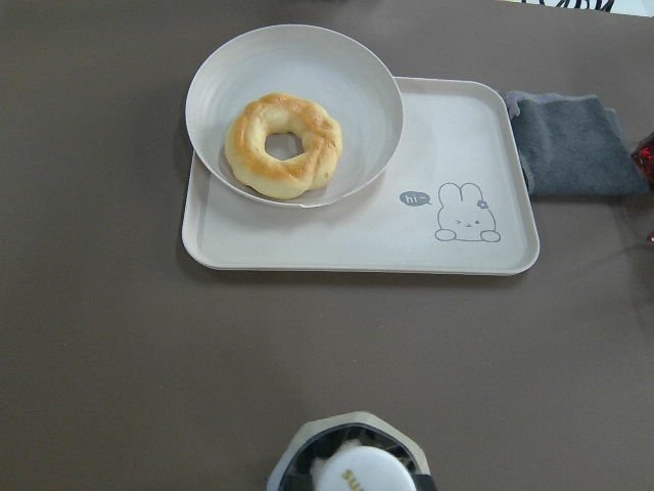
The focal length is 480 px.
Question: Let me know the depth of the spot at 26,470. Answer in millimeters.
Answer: Its depth is about 312 millimeters.

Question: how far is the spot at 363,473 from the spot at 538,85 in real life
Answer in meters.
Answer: 0.49 meters

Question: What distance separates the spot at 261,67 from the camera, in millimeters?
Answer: I'd say 474 millimeters.

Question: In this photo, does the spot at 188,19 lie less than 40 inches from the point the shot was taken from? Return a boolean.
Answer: True

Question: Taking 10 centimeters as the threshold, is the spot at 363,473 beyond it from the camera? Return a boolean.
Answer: True

